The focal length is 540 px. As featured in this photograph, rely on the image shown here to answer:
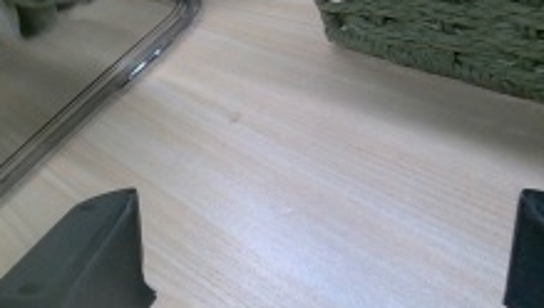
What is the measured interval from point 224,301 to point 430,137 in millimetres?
88

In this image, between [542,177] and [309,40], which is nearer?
[542,177]

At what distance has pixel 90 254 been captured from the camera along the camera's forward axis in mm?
79

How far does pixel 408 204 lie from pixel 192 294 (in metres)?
0.076

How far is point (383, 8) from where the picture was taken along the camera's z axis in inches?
7.70

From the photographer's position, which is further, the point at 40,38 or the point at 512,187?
the point at 40,38

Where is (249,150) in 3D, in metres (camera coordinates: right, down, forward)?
(-0.009, -0.001, 0.211)

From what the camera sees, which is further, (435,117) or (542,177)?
(435,117)

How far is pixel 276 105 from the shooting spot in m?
0.222

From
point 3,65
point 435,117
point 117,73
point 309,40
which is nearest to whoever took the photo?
point 435,117

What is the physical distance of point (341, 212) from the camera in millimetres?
177

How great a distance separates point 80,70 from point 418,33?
18.6 cm

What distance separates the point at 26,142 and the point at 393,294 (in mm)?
200

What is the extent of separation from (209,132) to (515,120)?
0.383 feet

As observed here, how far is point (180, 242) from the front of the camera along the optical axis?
194 millimetres

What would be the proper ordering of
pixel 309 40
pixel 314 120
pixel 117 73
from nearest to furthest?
pixel 314 120, pixel 309 40, pixel 117 73

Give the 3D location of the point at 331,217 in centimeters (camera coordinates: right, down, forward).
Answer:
(2.0, 2.1, 17.7)

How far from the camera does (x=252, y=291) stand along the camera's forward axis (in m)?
0.170

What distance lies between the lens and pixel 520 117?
175mm

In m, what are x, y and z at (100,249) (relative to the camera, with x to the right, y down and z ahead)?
(-0.026, 0.014, 0.081)

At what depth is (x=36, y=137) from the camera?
26.6cm

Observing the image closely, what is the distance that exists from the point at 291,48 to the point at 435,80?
0.071 meters

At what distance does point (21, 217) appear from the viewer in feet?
0.774
